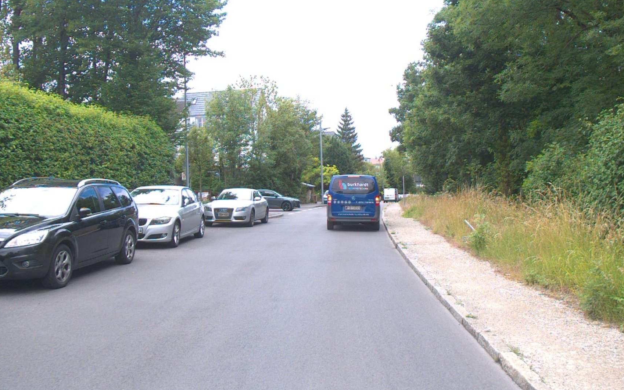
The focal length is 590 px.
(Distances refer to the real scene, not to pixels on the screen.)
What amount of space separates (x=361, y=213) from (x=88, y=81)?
13653 millimetres

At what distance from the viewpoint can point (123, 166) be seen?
19.7 meters

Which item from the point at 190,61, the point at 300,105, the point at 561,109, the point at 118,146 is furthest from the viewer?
the point at 300,105

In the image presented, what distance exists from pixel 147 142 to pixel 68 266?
534 inches

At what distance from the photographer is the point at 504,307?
727cm

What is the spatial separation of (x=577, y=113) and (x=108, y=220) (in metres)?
14.7

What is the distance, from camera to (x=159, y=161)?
22816 mm

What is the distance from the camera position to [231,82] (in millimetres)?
53344

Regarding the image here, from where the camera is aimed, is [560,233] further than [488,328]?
Yes

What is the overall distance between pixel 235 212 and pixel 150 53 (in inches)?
310

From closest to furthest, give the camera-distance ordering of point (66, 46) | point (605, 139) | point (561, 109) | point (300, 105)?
point (605, 139)
point (561, 109)
point (66, 46)
point (300, 105)

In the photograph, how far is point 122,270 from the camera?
10.6 m

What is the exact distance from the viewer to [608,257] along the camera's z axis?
6766 millimetres

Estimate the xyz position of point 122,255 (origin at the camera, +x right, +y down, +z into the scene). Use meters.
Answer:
(-3.53, 1.07, 11.15)

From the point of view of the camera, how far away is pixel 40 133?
14.7m

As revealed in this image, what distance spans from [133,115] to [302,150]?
32388 mm

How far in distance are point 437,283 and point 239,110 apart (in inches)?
1741

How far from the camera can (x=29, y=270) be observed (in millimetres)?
8162

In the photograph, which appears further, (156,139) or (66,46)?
(66,46)

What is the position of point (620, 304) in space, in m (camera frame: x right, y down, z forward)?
(3.28, 1.11, 6.26)

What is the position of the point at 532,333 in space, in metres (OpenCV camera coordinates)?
(2.25, 1.35, 6.03)

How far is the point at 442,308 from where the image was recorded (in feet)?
24.8

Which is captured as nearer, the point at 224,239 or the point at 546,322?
the point at 546,322
